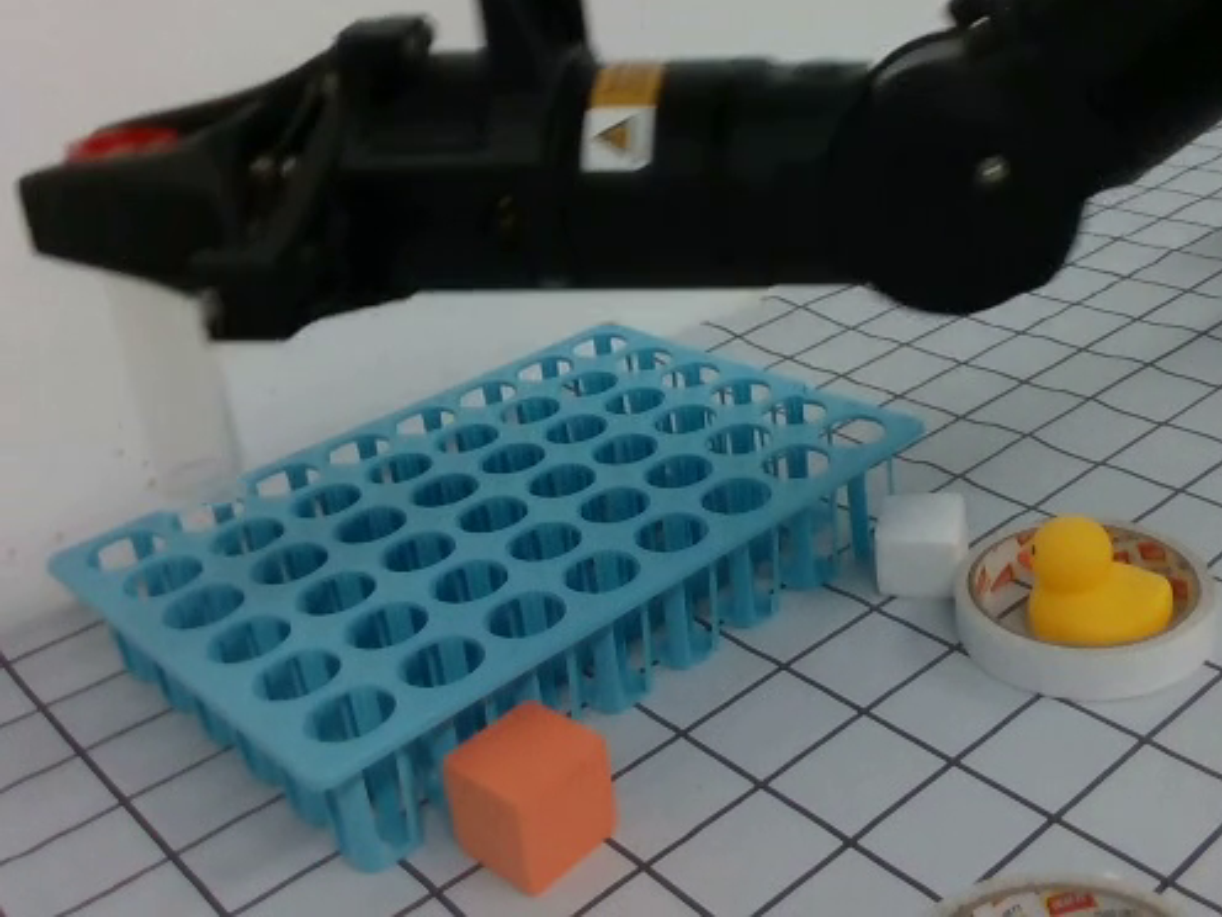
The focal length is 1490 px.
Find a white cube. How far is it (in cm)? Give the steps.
Position in the image: (917, 543)
Endpoints: (922, 494), (922, 597)
Apparent span = 597 - 494 = 103 px
Physical span ≈ 4.0 cm
Distance = focal length * physical span / apparent span = 1490 * 4.0 / 103 = 57.9 cm
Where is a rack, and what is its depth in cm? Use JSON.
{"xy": [496, 550], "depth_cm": 53.4}
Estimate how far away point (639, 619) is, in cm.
52.1
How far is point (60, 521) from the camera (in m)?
0.62
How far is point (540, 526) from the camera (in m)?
0.55
